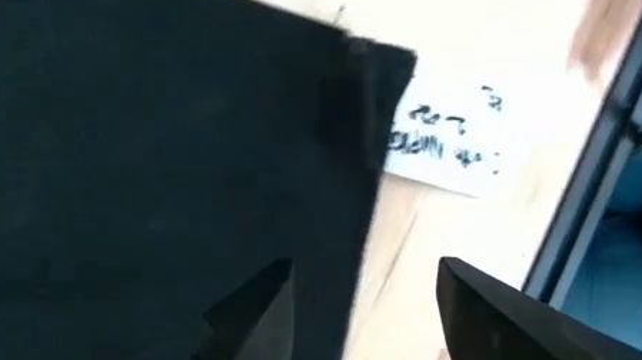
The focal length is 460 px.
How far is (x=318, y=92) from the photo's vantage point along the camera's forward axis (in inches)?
5.14

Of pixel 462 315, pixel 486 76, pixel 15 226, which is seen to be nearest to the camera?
pixel 462 315

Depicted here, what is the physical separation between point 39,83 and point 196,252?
55 millimetres

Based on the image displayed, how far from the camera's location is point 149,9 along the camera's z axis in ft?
0.38

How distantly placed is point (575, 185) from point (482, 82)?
55 millimetres

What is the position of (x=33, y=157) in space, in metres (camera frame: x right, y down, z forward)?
(-0.069, -0.005, 0.111)

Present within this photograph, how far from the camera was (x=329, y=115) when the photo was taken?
0.13 meters

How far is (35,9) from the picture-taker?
0.356ft

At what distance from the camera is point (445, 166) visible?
5.88 inches

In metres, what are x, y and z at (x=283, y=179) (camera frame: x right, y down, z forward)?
(-0.010, 0.000, 0.131)

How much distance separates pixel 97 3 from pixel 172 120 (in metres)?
0.03

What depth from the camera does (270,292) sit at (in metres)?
0.08

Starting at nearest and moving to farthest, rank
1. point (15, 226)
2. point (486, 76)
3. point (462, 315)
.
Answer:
point (462, 315) → point (15, 226) → point (486, 76)

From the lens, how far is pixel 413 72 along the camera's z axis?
5.49 inches

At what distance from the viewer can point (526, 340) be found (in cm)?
6.7

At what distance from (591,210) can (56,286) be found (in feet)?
0.57

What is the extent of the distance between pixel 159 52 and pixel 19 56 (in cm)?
3.1

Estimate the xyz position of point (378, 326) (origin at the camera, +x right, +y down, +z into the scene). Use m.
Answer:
(0.019, 0.048, 0.150)

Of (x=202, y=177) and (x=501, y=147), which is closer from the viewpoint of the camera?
(x=202, y=177)

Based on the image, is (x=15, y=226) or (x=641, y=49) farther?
(x=641, y=49)

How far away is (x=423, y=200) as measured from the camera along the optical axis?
15.0 centimetres

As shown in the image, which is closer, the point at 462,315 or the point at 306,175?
the point at 462,315
